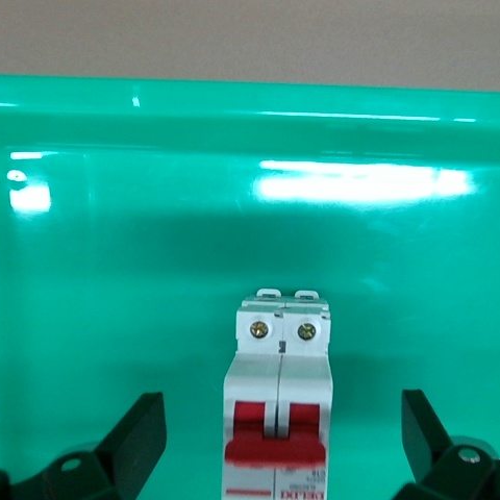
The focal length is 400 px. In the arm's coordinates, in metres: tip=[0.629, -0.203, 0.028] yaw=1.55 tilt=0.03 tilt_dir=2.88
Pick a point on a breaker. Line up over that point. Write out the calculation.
Breaker: pixel (278, 382)
Spot straight below the gripper: (283, 398)
Gap right in the image ~ 0.000 m
Gap up in the image ~ 0.016 m
Image right, in the arm's axes = (cos(yaw), sin(yaw)) = (cos(1.55), sin(1.55)) = (0.021, 1.000)
Image up, in the arm's axes = (-sin(yaw), cos(yaw)) = (-1.000, 0.021)
Move = gap right * image right + gap up * image up = 0.000 * (0.021, 1.000) + 0.016 * (-1.000, 0.021) = (-0.016, 0.000) m
Target = tip + move = (0.629, -0.203) + (-0.016, 0.000) = (0.613, -0.203) m
Length of the move = sqrt((-0.016)**2 + 0.000**2) = 0.016 m
Lined up already (within 0.02 m)? 0.016 < 0.02, so yes
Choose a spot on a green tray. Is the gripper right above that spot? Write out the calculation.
Green tray: pixel (464, 226)
Spot straight below the gripper: (283, 398)
Gap right in the image ~ 0.087 m
Gap up in the image ~ 0.068 m
Image right, in the arm's axes = (cos(yaw), sin(yaw)) = (cos(1.55), sin(1.55)) = (0.021, 1.000)
Image up, in the arm's axes = (-sin(yaw), cos(yaw)) = (-1.000, 0.021)
Move = gap right * image right + gap up * image up = 0.087 * (0.021, 1.000) + 0.068 * (-1.000, 0.021) = (-0.066, 0.088) m
Target = tip + move = (0.629, -0.203) + (-0.066, 0.088) = (0.563, -0.115) m
Length of the move = sqrt((-0.066)**2 + 0.088**2) = 0.110 m
Lined up (within 0.02 m)? 0.110 >= 0.02, so no
